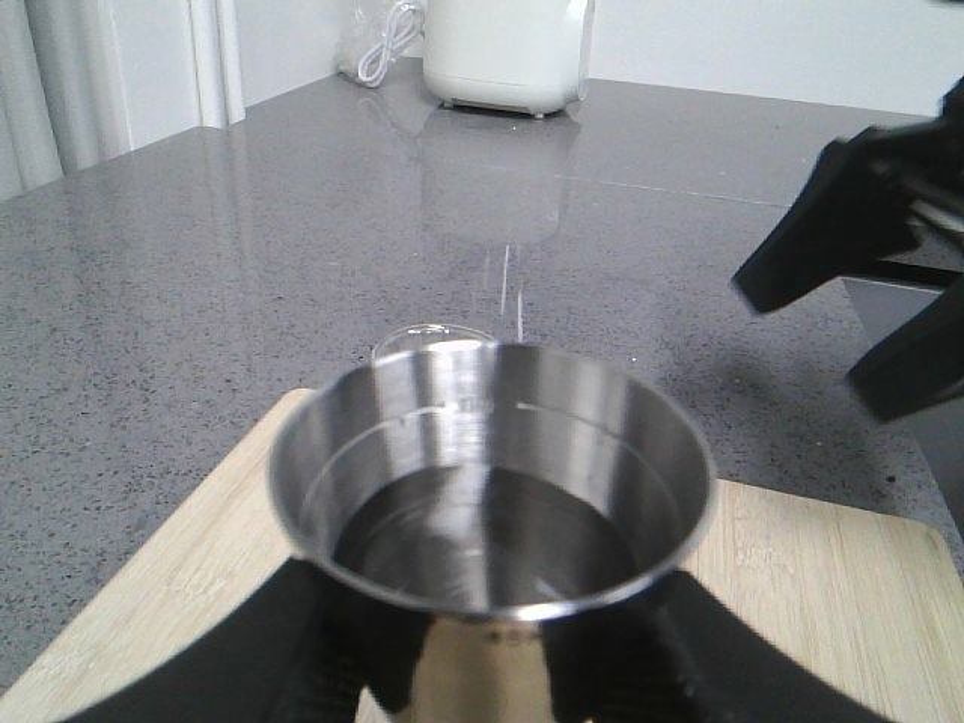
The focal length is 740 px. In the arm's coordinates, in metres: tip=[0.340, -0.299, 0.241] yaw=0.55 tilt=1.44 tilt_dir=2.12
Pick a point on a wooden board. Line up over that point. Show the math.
Wooden board: pixel (854, 591)
Spot straight below the gripper: (480, 542)
Gap right in the image ≈ 0.137 m
Gap up in the image ≈ 0.100 m (measured in the arm's xy plane; from this camera angle, the point appears below the landing spot)
Image right, in the arm's axes = (cos(yaw), sin(yaw)) = (cos(0.55), sin(0.55)) = (0.853, 0.523)
Image up, in the arm's axes = (-sin(yaw), cos(yaw)) = (-0.523, 0.853)
Move = gap right × image right + gap up × image up = 0.137 × (0.853, 0.523) + 0.100 × (-0.523, 0.853) = (0.065, 0.157) m
Goal = tip + move = (0.340, -0.299) + (0.065, 0.157) = (0.405, -0.142) m
Distance to move = √(0.065² + 0.157²) = 0.170 m
Already lined up (within 0.02 m)? 0.170 ≥ 0.02, so no
